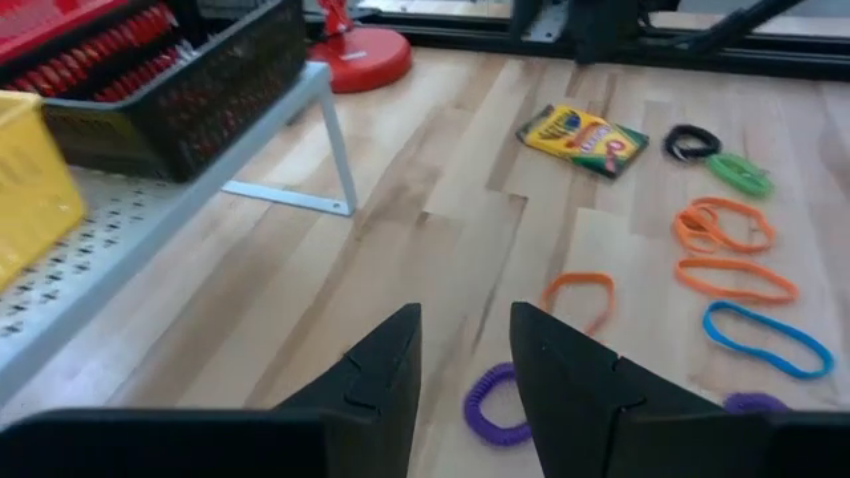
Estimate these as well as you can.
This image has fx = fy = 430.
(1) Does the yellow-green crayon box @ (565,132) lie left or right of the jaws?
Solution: right
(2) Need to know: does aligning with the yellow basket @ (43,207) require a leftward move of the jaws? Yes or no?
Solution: yes
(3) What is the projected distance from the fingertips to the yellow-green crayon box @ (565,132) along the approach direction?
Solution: 356 millimetres
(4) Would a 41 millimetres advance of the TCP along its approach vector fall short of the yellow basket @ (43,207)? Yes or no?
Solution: yes
